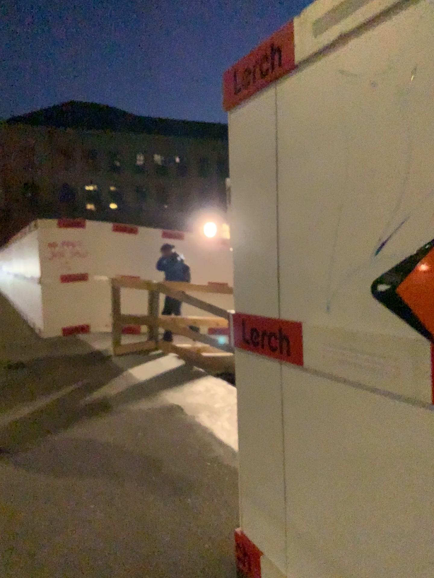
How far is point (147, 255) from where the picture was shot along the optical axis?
1.02 m

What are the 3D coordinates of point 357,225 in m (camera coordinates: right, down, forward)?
(0.30, -0.12, 1.02)

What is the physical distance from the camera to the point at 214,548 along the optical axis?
2.19 m

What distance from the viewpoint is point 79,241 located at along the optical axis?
0.99 metres

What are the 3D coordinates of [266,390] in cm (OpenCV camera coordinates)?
(12, 25, 111)

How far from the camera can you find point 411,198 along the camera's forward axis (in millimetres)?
1140

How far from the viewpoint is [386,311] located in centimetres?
121

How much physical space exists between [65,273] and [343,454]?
663mm

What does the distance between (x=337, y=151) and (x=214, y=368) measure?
507mm

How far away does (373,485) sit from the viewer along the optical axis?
3.11 feet

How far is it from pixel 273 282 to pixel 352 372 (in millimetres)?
252

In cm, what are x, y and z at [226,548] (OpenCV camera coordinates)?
(5, 121, 221)

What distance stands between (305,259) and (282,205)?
0.12 m

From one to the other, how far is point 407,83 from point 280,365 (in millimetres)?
713

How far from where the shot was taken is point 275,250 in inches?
40.5

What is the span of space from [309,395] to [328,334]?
13 centimetres

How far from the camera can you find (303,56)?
0.91m

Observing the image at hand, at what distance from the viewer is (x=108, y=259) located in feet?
3.28
